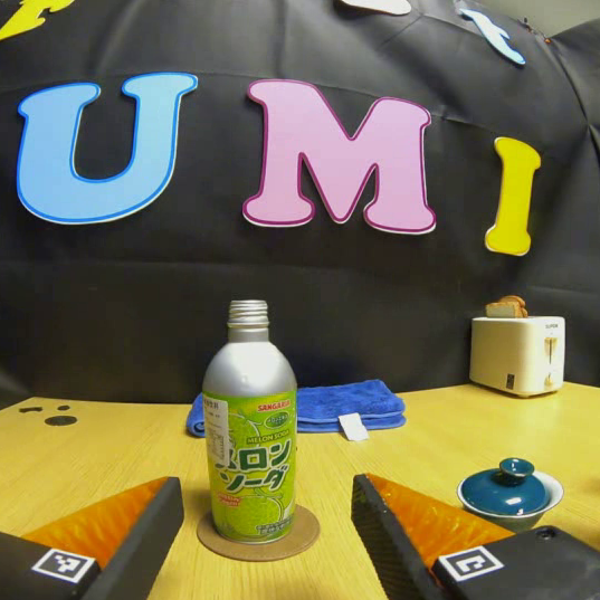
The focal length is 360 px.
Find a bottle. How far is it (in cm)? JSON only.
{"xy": [249, 434], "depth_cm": 20.9}
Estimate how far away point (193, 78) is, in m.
0.49
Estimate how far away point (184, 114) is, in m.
0.51
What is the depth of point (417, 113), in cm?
56.1
